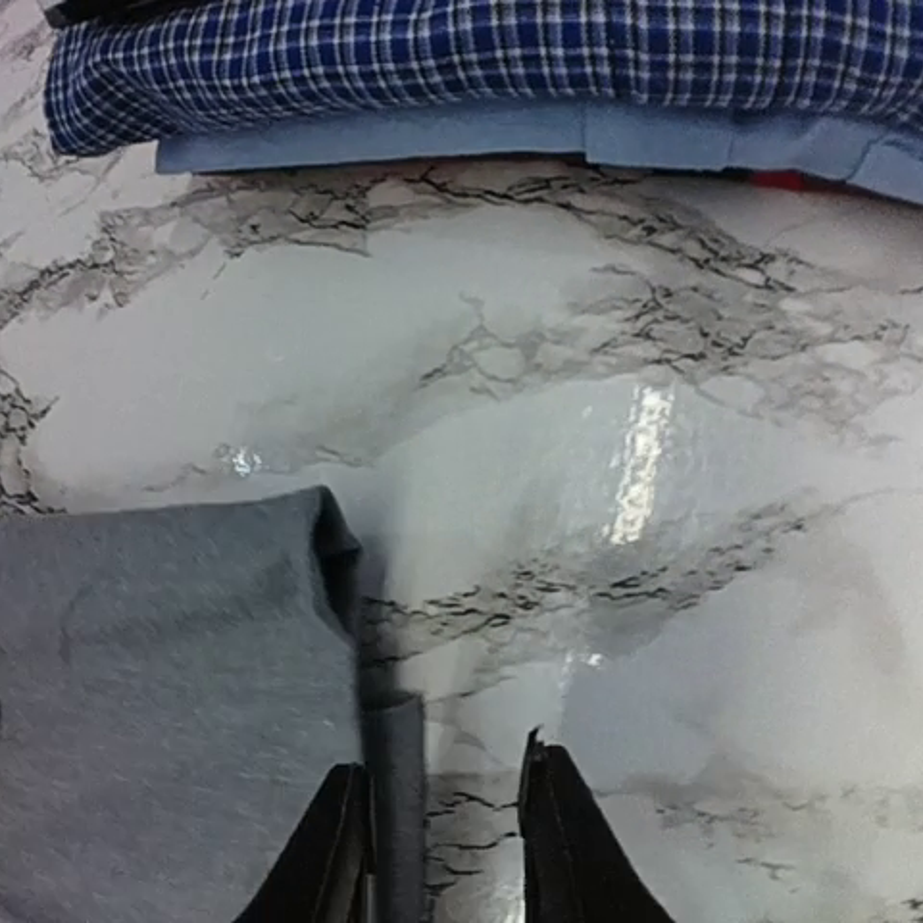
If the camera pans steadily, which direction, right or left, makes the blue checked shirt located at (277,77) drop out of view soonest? right
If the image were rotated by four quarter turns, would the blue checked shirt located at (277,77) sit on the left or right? left
